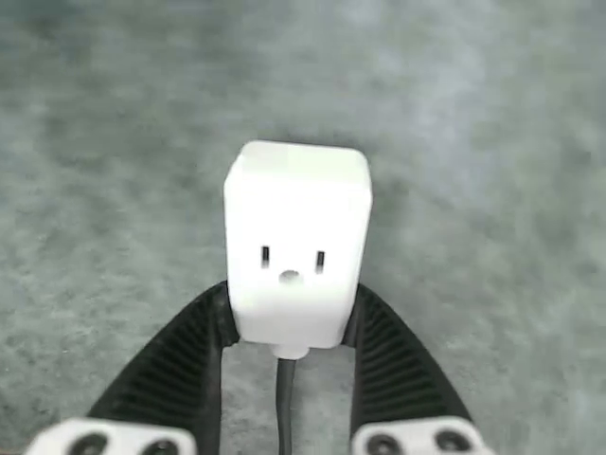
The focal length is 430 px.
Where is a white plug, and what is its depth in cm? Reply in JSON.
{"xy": [299, 199], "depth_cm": 9.0}
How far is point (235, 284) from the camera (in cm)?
10.6
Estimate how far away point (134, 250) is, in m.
0.119
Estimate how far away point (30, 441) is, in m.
0.151
